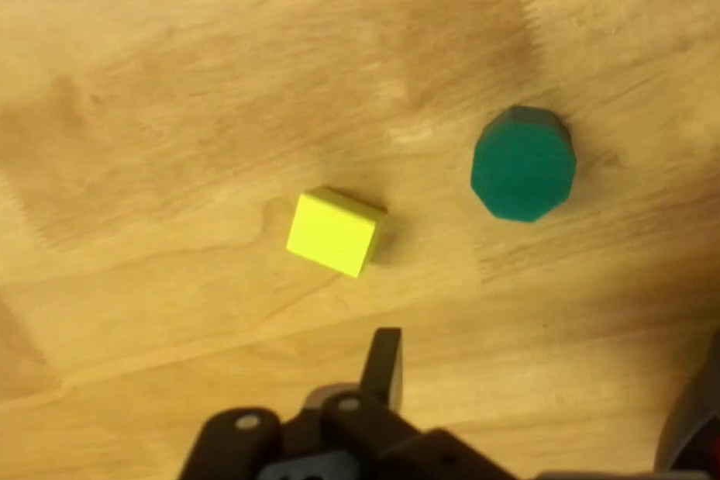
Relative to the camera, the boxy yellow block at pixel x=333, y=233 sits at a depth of 0.243 m.
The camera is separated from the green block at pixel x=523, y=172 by 0.209 m.
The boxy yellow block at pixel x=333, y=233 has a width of 0.036 m.
